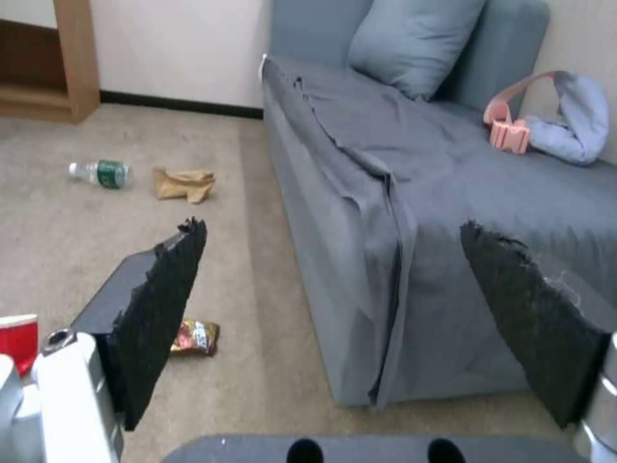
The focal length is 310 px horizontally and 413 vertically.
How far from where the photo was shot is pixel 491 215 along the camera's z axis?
0.415m

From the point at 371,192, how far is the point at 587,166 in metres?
0.673

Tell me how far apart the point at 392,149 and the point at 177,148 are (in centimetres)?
101.3

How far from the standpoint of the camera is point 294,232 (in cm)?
86.6

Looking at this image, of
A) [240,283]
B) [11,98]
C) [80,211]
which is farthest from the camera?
[11,98]

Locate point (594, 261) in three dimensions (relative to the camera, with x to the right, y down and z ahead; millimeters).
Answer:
(420, 31, 456)

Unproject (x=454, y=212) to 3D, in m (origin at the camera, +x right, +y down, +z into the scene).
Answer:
(0.190, -0.020, 0.406)

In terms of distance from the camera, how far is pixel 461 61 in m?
1.147

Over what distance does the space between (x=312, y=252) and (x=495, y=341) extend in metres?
0.345

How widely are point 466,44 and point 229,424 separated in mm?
1202

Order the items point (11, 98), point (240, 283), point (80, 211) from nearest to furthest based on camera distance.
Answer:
point (240, 283), point (80, 211), point (11, 98)

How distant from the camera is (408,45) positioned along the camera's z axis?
112.5 cm

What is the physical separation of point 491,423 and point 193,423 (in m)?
0.522

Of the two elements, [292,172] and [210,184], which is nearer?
[292,172]

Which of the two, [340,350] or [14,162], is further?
[14,162]

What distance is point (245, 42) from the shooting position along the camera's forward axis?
162.7 cm

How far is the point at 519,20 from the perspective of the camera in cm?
99.9

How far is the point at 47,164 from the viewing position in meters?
1.008

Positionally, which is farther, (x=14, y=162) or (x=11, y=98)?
(x=11, y=98)

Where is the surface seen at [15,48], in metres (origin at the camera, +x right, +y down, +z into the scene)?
(-1.293, -0.611, 1.374)

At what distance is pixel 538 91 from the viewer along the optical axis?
0.975 m

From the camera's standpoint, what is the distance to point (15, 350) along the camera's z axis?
47.5 cm

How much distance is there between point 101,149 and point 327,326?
3.493ft
